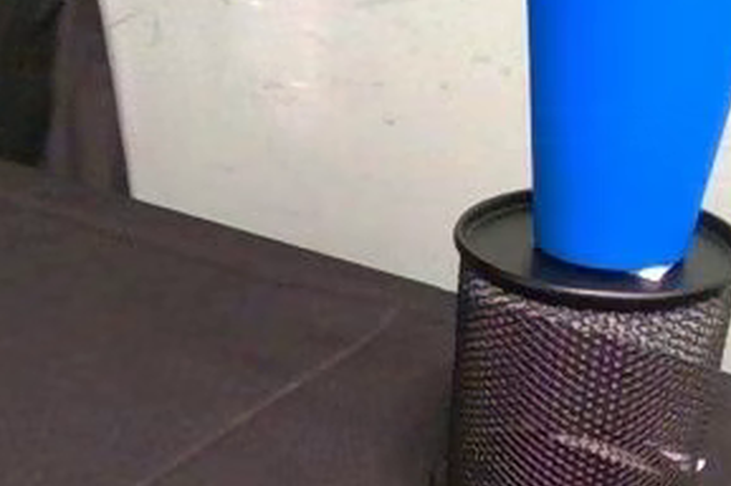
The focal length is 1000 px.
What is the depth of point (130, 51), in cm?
100.2
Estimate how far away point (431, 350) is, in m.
0.445
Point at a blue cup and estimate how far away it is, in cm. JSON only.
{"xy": [638, 21], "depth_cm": 24.0}
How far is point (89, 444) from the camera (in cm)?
38.1
